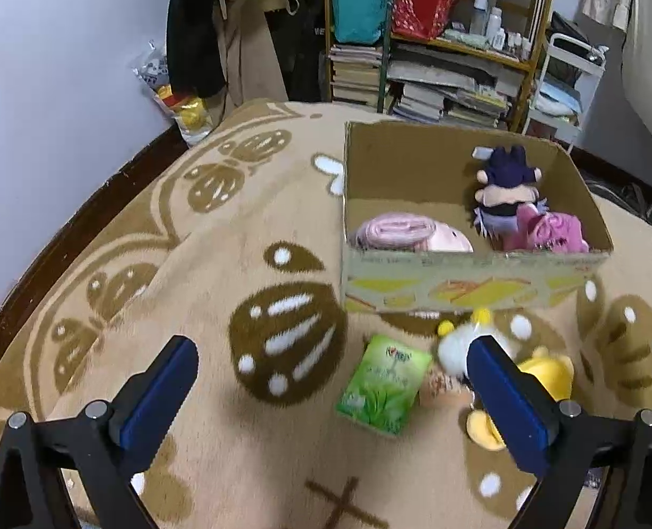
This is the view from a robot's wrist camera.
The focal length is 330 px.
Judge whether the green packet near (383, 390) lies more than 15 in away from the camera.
No

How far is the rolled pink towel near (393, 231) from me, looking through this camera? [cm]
19.6 cm

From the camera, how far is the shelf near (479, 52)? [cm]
76.5 cm

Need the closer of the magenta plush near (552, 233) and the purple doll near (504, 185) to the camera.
The magenta plush

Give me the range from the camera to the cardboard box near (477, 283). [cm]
24.8 cm

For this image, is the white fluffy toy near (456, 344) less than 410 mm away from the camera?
Yes

